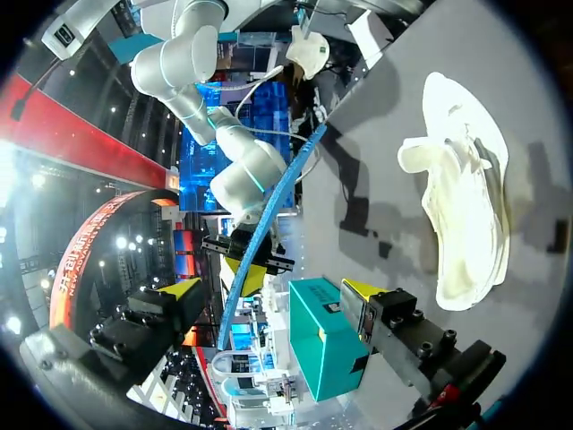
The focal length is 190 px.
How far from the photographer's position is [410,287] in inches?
11.03

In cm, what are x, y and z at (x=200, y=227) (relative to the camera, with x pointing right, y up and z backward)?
(-275.6, -43.8, -617.8)

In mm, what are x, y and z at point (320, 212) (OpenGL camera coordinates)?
(160, 7, -758)

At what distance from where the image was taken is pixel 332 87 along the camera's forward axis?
1.890 meters

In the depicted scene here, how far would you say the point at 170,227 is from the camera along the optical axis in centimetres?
593.4

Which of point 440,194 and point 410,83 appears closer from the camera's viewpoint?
point 440,194

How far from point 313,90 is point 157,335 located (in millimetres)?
3145

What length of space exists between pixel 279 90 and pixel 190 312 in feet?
10.096

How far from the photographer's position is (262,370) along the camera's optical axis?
427.8 centimetres

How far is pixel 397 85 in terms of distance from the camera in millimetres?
263

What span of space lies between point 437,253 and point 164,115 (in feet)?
24.258

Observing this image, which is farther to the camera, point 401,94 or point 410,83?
point 401,94

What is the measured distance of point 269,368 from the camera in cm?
446.1

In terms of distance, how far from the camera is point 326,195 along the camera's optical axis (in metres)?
0.686

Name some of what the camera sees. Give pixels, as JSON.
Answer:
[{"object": "insole", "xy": [268, 215]}]

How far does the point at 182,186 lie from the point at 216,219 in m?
4.277

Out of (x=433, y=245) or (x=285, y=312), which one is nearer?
(x=433, y=245)

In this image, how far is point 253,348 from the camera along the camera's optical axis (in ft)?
16.925
